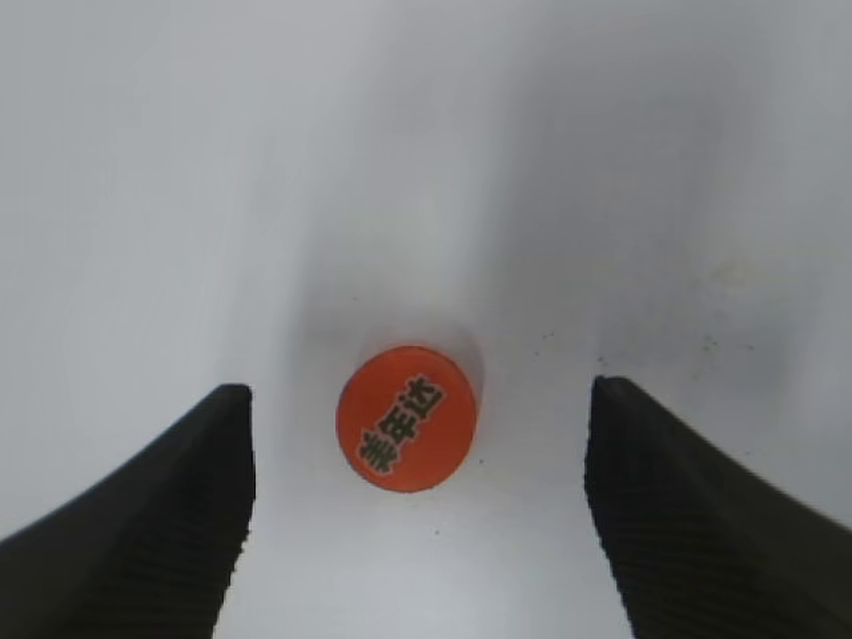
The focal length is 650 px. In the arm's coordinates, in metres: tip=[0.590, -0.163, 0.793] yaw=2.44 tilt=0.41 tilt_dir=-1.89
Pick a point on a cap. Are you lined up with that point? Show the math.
Cap: at (406, 417)
Where the gripper would land: (435, 408)
Gap right in the image ≈ -0.007 m
Gap up in the image ≈ -0.002 m
Image right, in the arm's axes = (cos(yaw), sin(yaw)) = (cos(2.44), sin(2.44)) = (-0.764, 0.645)
Image up, in the arm's axes = (-sin(yaw), cos(yaw)) = (-0.645, -0.764)
Move = gap right * image right + gap up * image up = -0.007 * (-0.764, 0.645) + (-0.002) * (-0.645, -0.764) = (0.007, -0.003) m
Target = tip + move = (0.590, -0.163) + (0.007, -0.003) = (0.597, -0.166) m
Length of the move = sqrt(0.007^2 + (-0.003)^2) = 0.008 m
Lined up (within 0.02 m)? 0.008 < 0.02, so yes
